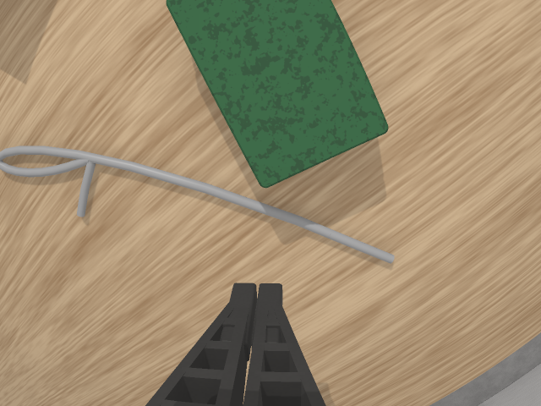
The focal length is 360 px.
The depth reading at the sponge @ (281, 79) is 14.0 cm.
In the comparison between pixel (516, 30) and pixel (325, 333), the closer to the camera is pixel (516, 30).
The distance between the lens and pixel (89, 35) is 16.1 cm.
